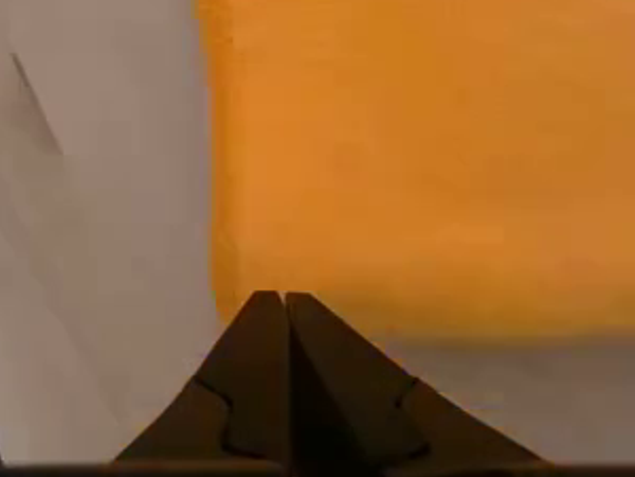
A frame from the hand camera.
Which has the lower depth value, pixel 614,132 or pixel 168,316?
pixel 614,132
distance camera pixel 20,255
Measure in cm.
15.6 centimetres
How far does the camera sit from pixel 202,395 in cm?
7.1 centimetres
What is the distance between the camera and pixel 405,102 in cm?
12.0 centimetres
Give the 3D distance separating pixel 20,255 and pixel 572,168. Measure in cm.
11.9 centimetres
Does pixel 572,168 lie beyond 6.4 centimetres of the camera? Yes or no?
yes
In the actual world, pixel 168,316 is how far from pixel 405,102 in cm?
6.6 centimetres
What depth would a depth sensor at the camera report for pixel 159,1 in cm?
13.9 centimetres
